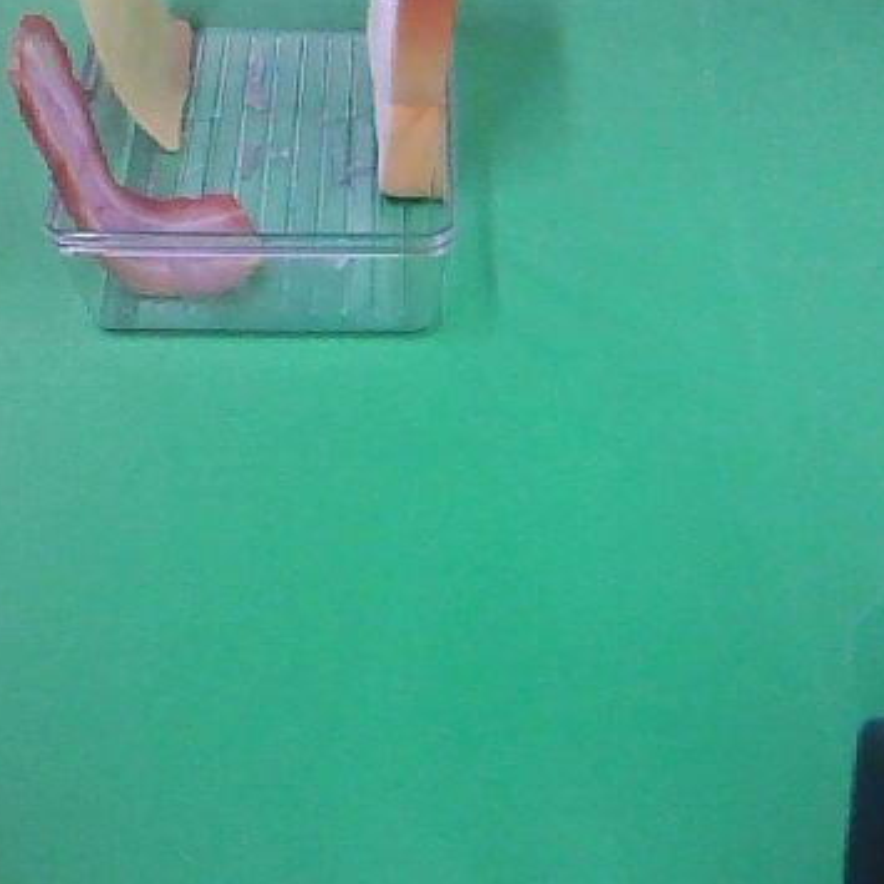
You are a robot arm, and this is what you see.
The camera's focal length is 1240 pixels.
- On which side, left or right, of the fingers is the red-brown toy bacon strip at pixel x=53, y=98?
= left
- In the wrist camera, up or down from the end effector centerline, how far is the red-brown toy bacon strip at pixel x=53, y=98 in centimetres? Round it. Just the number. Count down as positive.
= -5
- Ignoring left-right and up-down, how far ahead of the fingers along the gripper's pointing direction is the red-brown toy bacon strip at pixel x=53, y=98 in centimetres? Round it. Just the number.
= 32
